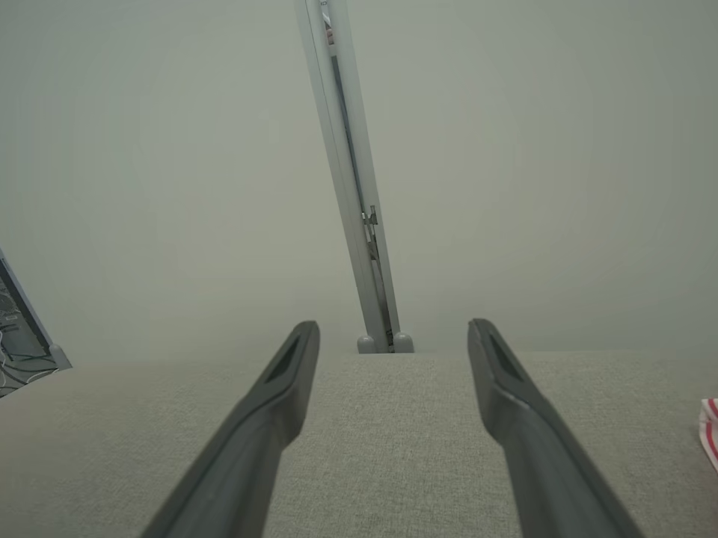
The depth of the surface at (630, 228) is 21.5 inches.
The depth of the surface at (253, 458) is 2.6 inches.
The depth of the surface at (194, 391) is 17.2 inches.
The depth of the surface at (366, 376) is 15.8 inches.
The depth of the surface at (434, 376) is 15.0 inches.
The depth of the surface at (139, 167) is 30.3 inches.
